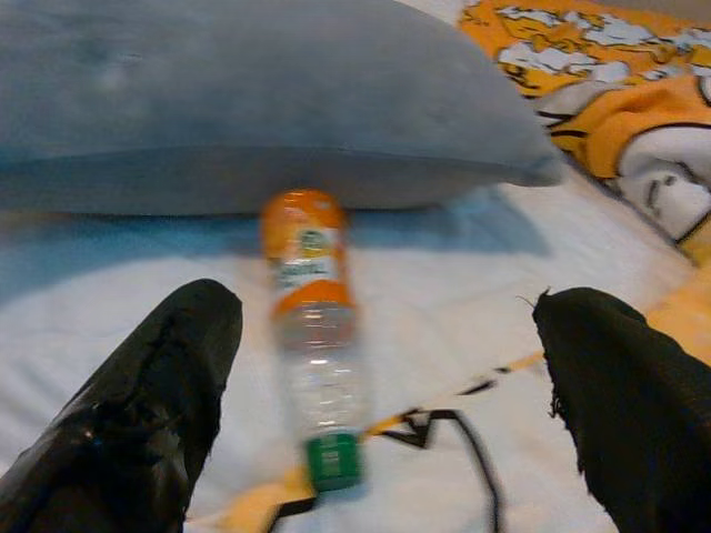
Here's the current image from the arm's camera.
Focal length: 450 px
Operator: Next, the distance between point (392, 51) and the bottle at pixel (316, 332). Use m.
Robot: 0.187 metres
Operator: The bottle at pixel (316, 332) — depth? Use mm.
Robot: 261 millimetres
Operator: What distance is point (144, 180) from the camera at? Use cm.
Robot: 28.1 centimetres
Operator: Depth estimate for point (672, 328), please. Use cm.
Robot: 28.6 centimetres
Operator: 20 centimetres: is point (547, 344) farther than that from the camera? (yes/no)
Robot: no
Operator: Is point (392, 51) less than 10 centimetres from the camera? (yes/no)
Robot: no
